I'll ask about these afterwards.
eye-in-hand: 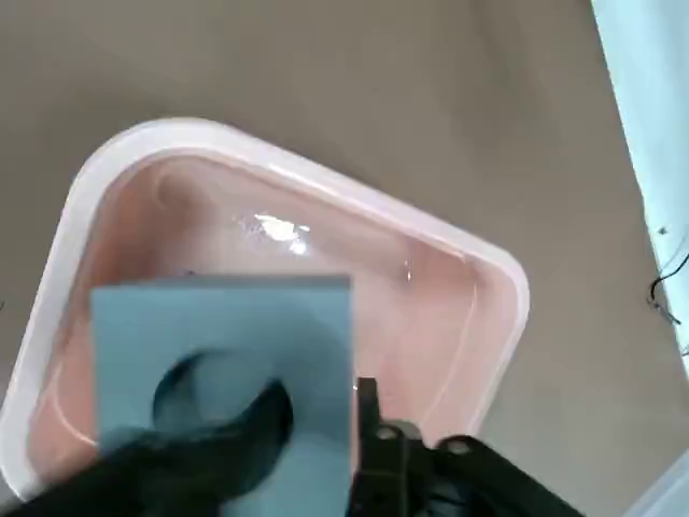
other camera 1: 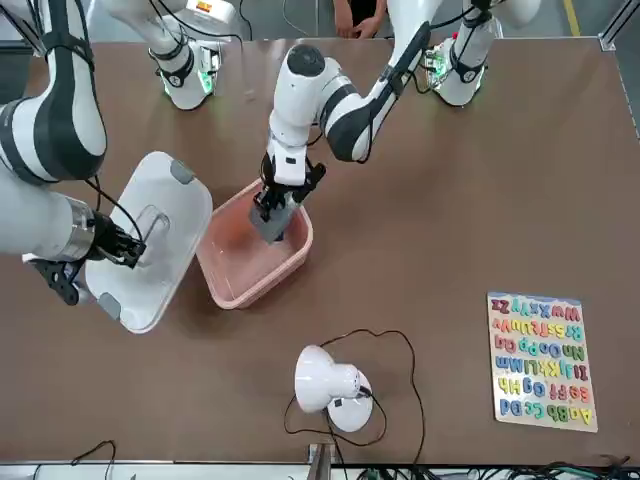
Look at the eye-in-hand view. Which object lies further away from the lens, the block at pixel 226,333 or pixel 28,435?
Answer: pixel 28,435
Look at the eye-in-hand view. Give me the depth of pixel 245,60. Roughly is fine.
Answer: about 33 centimetres
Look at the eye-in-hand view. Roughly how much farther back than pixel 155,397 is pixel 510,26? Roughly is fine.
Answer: about 28 centimetres
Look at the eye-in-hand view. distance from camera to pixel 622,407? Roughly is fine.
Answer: about 64 centimetres
